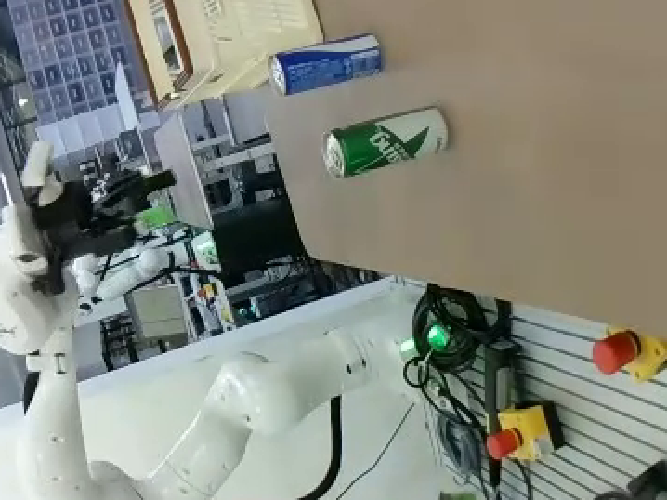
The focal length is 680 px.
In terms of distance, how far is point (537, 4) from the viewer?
0.556m

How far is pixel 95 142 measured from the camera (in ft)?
16.611

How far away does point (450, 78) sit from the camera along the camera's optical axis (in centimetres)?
72.0

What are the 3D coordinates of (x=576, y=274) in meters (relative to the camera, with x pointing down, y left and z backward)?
(0.020, -0.237, -0.631)

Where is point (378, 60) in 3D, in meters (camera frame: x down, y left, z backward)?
(-0.235, -0.059, -0.821)

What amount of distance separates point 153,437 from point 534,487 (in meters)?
0.909

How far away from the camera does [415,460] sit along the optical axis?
163.4 cm

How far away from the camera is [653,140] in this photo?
1.607 feet

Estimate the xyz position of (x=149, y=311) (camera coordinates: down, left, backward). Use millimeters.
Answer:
(304, 924, -3315)

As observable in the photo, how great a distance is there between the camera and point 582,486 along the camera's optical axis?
891 millimetres

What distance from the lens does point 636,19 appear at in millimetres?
463

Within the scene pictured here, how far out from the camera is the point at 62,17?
202.95 inches

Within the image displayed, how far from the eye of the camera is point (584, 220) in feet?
1.966

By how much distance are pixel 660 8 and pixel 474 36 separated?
23.9 centimetres

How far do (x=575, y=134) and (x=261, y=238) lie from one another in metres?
2.359
